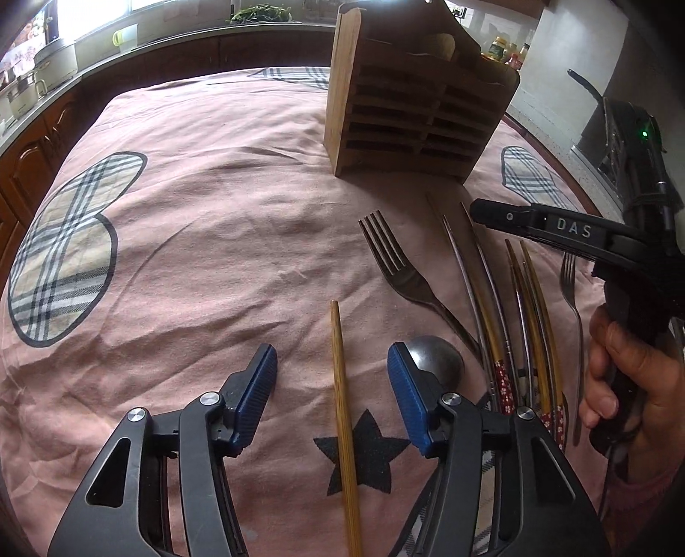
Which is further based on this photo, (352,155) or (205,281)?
(352,155)

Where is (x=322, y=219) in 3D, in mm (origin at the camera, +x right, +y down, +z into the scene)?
(-5, -41, 174)

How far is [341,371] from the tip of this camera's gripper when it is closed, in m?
0.014

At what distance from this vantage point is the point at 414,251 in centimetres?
17.3

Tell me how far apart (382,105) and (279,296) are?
0.490 ft

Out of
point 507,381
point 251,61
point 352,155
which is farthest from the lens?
point 251,61

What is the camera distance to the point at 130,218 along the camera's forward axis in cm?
15.0

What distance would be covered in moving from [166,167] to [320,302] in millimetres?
181

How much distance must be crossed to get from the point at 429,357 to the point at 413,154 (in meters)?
0.166

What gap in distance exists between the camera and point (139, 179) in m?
0.174

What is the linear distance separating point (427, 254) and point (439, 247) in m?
0.014

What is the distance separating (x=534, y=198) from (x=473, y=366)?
0.897ft

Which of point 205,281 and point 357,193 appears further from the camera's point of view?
point 357,193

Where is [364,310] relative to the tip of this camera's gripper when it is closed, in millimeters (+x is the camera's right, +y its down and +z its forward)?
(19, -19, 14)

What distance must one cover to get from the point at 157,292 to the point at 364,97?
18.1cm

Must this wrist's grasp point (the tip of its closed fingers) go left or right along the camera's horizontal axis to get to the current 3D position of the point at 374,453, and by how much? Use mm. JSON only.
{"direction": "right", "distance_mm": 22}

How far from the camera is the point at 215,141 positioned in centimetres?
21.1

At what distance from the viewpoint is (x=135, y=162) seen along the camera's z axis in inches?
7.32

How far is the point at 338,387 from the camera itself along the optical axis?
0.385ft

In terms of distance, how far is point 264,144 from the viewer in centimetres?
21.3

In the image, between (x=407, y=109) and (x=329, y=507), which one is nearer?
(x=329, y=507)

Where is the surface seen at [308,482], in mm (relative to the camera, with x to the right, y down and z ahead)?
(-9, 90, 93)

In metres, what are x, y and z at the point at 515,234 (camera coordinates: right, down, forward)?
(0.133, -0.034, 0.153)

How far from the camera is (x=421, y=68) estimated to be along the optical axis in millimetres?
129

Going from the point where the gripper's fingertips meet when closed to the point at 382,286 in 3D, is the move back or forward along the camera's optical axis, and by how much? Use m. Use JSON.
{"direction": "forward", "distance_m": 0.025}

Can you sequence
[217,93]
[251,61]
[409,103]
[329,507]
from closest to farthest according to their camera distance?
[329,507] → [409,103] → [217,93] → [251,61]

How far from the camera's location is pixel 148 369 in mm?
105
